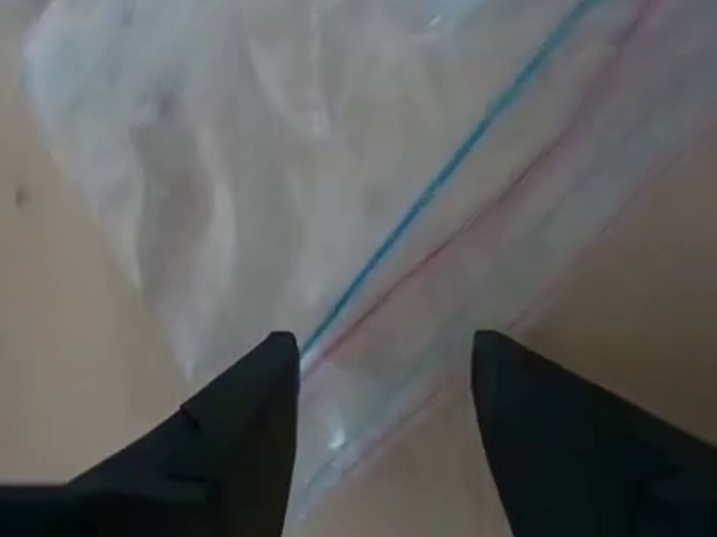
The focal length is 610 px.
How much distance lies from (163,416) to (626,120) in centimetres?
13.1

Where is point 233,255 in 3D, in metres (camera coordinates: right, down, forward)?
(-0.032, -0.003, 0.151)

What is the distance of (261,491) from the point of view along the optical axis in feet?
0.242

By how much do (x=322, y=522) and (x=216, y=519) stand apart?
0.285 ft

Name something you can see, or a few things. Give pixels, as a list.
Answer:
- clear plastic bag [296,133]

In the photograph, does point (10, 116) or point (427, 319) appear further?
point (10, 116)

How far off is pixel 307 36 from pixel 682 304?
0.323ft

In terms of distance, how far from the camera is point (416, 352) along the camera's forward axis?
12.6 centimetres

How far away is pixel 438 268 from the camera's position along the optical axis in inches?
4.90

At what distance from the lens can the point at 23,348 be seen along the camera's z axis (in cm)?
19.5

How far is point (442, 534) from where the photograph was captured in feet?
0.402

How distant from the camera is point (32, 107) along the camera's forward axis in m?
0.197

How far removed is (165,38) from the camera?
16.7 cm

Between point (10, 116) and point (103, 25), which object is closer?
point (103, 25)

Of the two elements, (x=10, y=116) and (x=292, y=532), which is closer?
(x=292, y=532)

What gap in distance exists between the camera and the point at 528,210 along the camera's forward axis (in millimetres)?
116

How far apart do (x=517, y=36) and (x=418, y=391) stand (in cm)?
7.3

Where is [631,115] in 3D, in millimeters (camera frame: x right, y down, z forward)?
(48, -27, 107)
